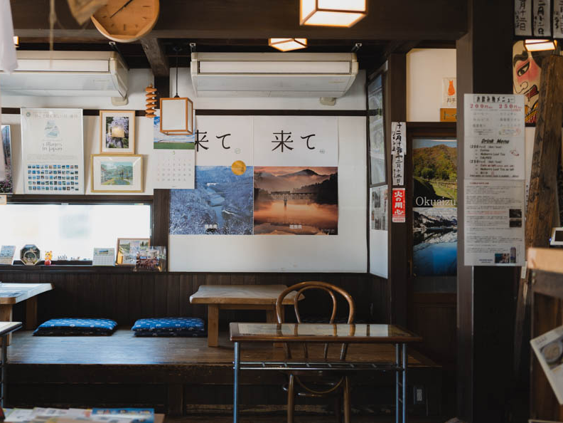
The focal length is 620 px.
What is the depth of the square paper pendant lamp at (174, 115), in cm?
528.9
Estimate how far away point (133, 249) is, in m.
6.098
